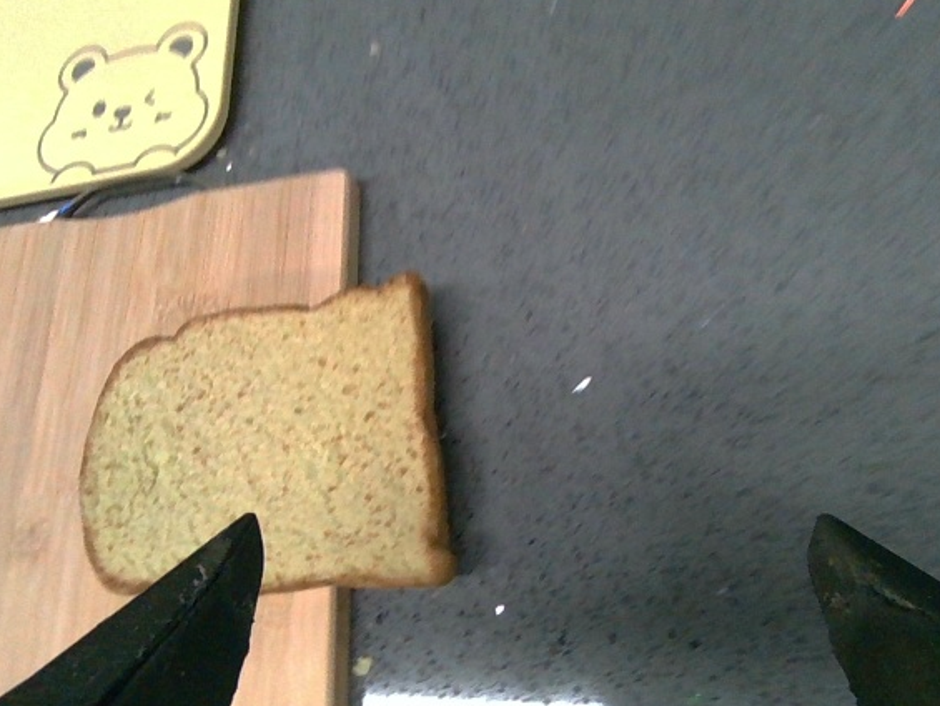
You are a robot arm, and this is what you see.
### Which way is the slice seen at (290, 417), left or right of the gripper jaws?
left

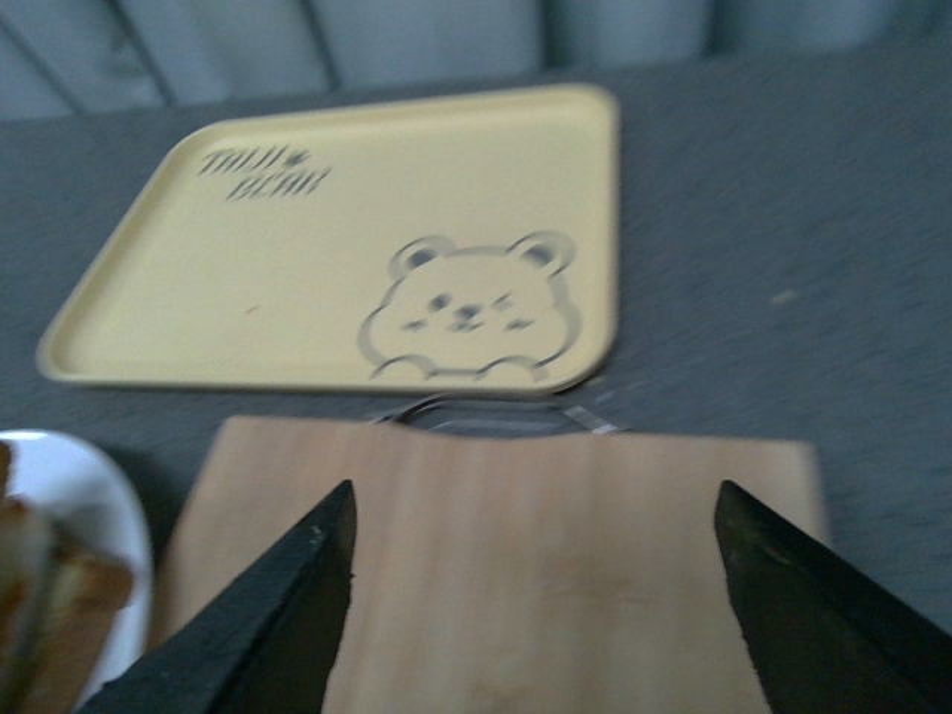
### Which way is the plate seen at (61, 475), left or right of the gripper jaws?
left

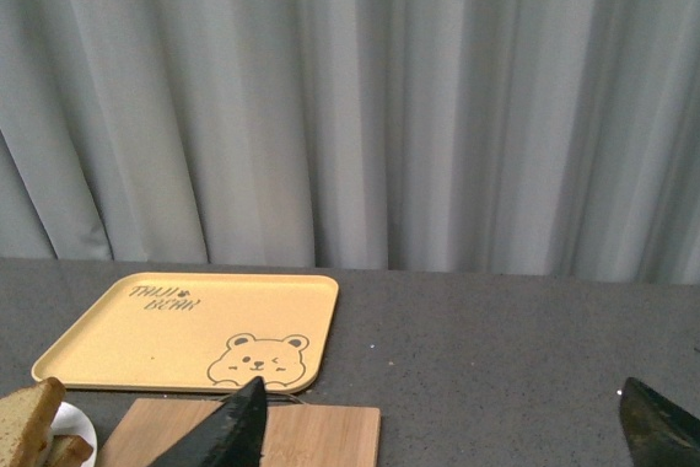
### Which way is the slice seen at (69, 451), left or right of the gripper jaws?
left

